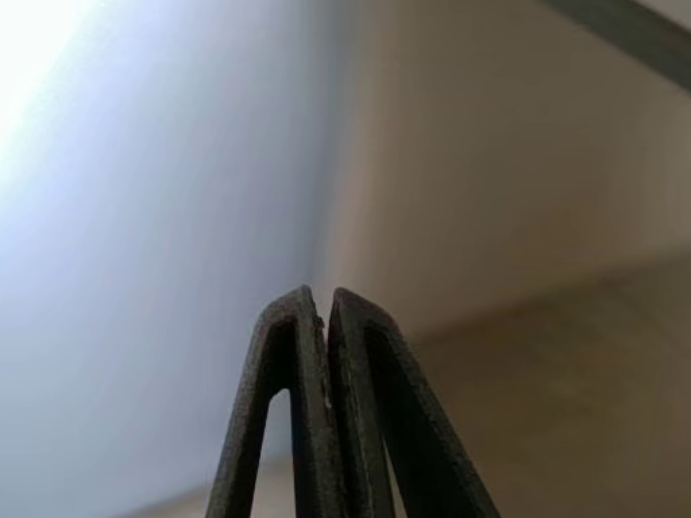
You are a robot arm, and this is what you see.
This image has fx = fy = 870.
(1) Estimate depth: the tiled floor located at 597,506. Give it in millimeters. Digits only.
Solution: 1257
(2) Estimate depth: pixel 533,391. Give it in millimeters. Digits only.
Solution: 1420
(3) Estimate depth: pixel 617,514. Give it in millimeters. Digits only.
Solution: 1252
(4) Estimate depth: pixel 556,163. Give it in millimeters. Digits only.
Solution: 1277
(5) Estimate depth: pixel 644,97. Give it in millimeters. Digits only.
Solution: 1298
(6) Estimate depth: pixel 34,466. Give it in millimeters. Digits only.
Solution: 962
